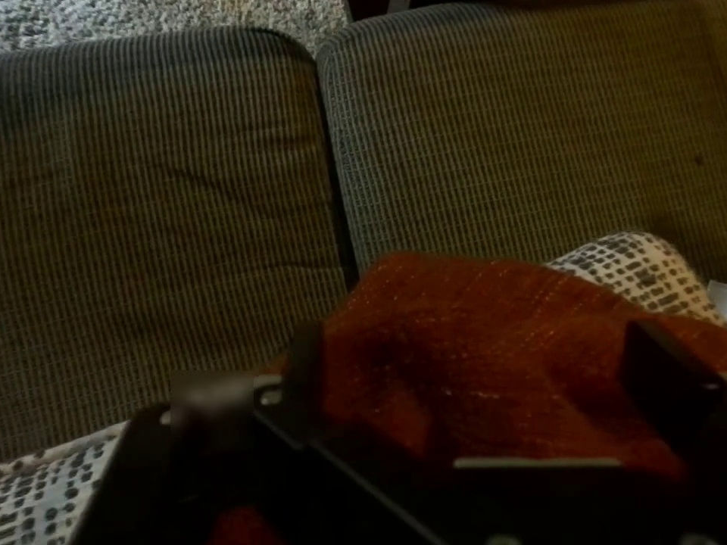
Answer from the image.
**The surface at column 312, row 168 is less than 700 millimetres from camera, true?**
yes

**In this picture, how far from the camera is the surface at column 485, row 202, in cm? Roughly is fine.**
44 centimetres

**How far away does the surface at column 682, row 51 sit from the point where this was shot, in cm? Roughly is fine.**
48 centimetres

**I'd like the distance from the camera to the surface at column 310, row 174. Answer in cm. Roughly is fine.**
46 centimetres

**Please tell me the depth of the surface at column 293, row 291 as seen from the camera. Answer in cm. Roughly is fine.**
45 centimetres

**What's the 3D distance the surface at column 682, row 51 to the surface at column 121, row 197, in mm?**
487 millimetres

